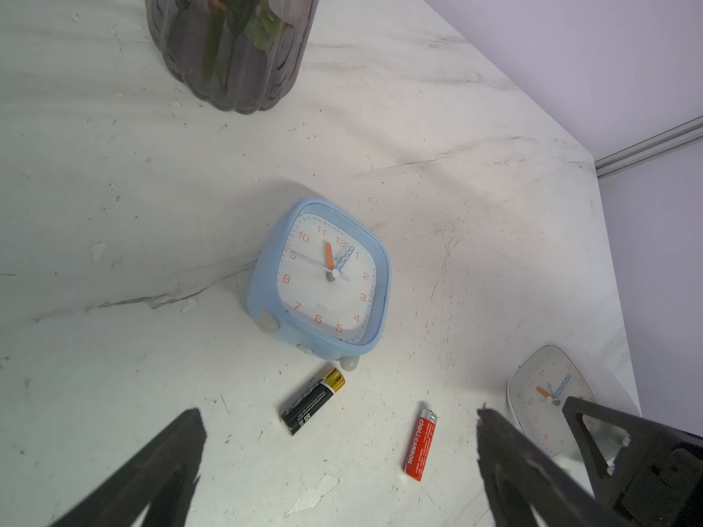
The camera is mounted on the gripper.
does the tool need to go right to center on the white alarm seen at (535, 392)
yes

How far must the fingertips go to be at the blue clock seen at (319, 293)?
I estimate 10.3 centimetres.

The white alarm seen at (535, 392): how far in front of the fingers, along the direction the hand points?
13.1 centimetres along the approach axis.

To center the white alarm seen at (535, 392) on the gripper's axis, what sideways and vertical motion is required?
The in-plane displacement from the gripper axis to the white alarm seen at (535, 392) amounts to 18.0 centimetres right and 14.0 centimetres down.

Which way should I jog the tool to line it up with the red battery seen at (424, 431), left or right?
Pretty sure it's right.

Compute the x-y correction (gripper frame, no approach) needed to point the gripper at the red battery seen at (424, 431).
The gripper should go 6.7 centimetres right and 13.9 centimetres down.

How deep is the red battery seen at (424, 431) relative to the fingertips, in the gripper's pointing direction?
Roughly 9.5 centimetres ahead of the tips.

